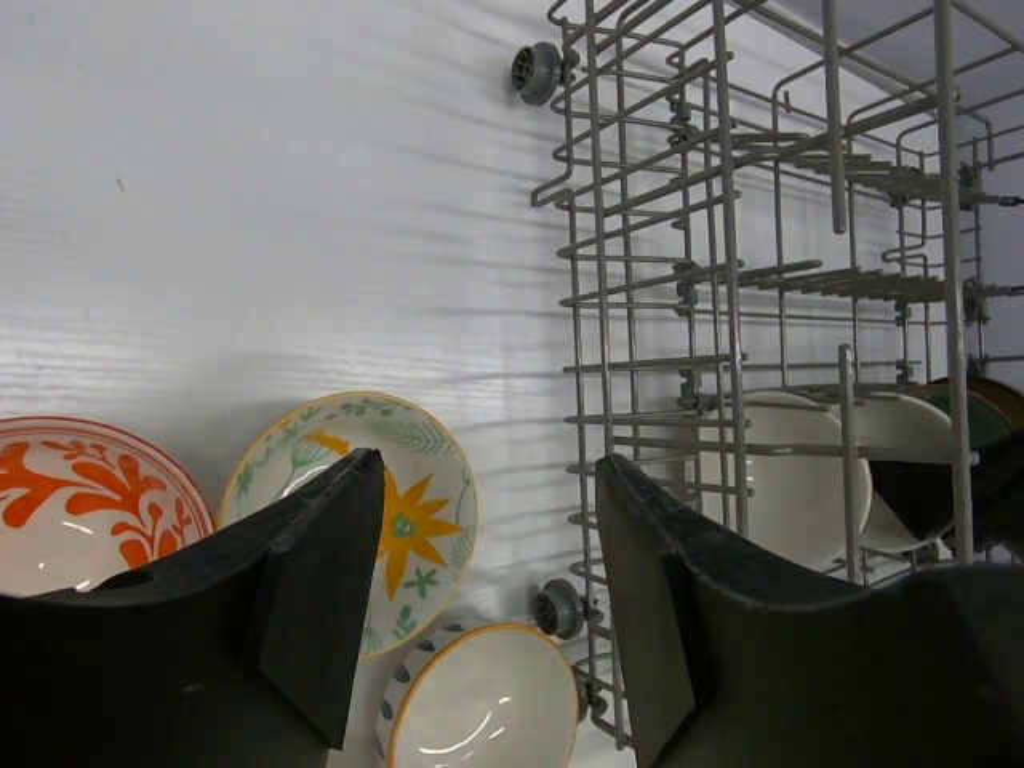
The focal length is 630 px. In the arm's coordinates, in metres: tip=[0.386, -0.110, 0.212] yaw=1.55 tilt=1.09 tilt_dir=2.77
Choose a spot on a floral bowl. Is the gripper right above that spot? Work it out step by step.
Floral bowl: pixel (428, 535)
Where the gripper would land: (299, 457)
Offset right in the picture ≈ 0.064 m
Offset up in the picture ≈ -0.040 m
Picture right, in the arm's axes = (cos(yaw), sin(yaw)) = (cos(1.55), sin(1.55)) = (0.021, 1.000)
Picture up, in the arm's axes = (-sin(yaw), cos(yaw)) = (-1.000, 0.021)
Move = offset right × picture right + offset up × picture up = 0.064 × (0.021, 1.000) + (-0.040) × (-1.000, 0.021) = (0.041, 0.063) m
Goal = tip + move = (0.386, -0.110) + (0.041, 0.063) = (0.427, -0.047) m
Distance to move = √(0.041² + 0.063²) = 0.075 m
Lined up (within 0.02 m)? 0.075 ≥ 0.02, so no
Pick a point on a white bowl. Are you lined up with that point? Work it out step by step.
White bowl: pixel (794, 508)
Where the gripper would land: (299, 457)
Offset right in the picture ≈ 0.277 m
Offset up in the picture ≈ -0.033 m
Picture right, in the arm's axes = (cos(yaw), sin(yaw)) = (cos(1.55), sin(1.55)) = (0.021, 1.000)
Picture up, in the arm's axes = (-sin(yaw), cos(yaw)) = (-1.000, 0.021)
Move = offset right × picture right + offset up × picture up = 0.277 × (0.021, 1.000) + (-0.033) × (-1.000, 0.021) = (0.039, 0.276) m
Goal = tip + move = (0.386, -0.110) + (0.039, 0.276) = (0.425, 0.166) m
Distance to move = √(0.039² + 0.276²) = 0.279 m
Lined up (within 0.02 m)? 0.279 ≥ 0.02, so no
